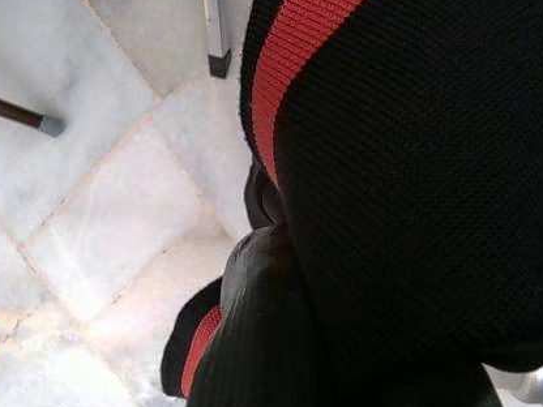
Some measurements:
Q1. In terms of distance to the camera, which is greater: pixel x=129, y=150 or pixel x=354, y=175? Use a full sentence.
A1. When pixel x=129, y=150 and pixel x=354, y=175 are compared by camera distance, the farther is pixel x=129, y=150.

Q2. In terms of distance to the camera, which is greater: pixel x=520, y=116 or pixel x=22, y=151? Use a full sentence.
A2. When pixel x=520, y=116 and pixel x=22, y=151 are compared by camera distance, the farther is pixel x=22, y=151.

Q3. please estimate depth for pixel x=520, y=5
Use a full sentence.
A3. From where the picture was taken, pixel x=520, y=5 is about 6.1 centimetres away.

